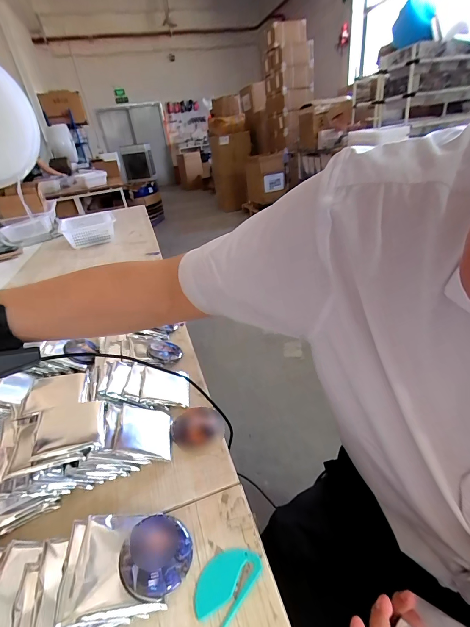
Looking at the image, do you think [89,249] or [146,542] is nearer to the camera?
[146,542]

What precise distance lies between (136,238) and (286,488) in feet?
4.252

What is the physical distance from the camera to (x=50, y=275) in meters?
1.211

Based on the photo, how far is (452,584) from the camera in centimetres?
35.5

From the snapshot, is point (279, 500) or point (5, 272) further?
point (5, 272)

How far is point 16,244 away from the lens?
1646mm

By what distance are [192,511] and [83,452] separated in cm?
16.0

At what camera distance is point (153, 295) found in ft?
1.316

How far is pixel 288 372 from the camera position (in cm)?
144.0

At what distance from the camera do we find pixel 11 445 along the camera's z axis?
0.424 metres

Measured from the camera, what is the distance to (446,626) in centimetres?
26.5

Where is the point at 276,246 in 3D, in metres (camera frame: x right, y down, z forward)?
(0.042, -0.067, 0.302)

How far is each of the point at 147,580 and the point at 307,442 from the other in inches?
41.11

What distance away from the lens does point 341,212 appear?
9.77 inches

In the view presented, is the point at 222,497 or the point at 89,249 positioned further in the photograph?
the point at 89,249

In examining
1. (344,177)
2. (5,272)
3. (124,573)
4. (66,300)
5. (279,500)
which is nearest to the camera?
(344,177)

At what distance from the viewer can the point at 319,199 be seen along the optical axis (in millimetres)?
262

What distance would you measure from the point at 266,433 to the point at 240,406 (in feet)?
0.555

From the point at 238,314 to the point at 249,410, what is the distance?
3.549 feet

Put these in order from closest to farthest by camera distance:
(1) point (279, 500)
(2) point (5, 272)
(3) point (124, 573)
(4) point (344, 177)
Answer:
(4) point (344, 177) < (3) point (124, 573) < (1) point (279, 500) < (2) point (5, 272)

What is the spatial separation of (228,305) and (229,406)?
1.083 m

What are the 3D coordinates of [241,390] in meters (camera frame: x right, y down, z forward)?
(0.029, 0.360, 1.400)

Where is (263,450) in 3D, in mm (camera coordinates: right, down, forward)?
(115, 551, 1202)
